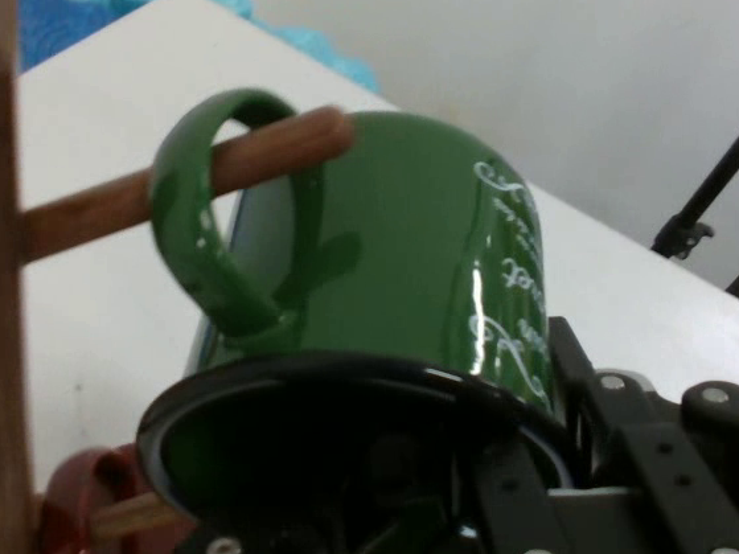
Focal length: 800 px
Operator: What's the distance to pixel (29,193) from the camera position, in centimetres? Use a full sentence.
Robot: Looking through the camera, pixel (29,193) is about 49.7 cm away.
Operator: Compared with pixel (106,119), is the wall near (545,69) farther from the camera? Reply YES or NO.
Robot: YES
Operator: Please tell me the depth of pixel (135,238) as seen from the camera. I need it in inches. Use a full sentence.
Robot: Relative to the camera, pixel (135,238) sits at a depth of 19.6 in.
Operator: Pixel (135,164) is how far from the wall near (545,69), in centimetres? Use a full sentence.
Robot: The 3D distance between the wall near (545,69) and pixel (135,164) comes to 63.9 cm.
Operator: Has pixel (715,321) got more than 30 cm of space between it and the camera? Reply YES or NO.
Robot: YES
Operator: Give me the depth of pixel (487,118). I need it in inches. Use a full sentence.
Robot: The estimated depth of pixel (487,118) from the camera is 43.1 in.
